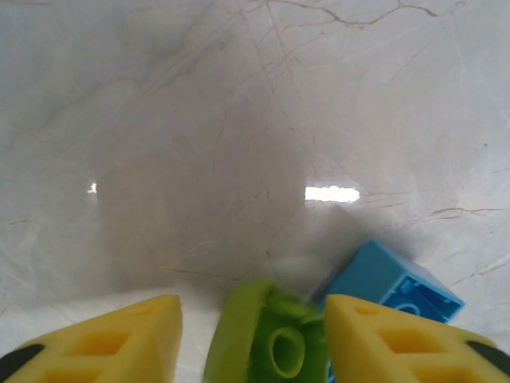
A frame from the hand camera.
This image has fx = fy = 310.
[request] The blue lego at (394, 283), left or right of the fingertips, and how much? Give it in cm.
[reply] 4.6 cm right
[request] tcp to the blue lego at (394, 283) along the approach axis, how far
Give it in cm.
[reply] 0.9 cm
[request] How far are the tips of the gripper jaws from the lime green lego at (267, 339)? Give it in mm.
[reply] 9 mm
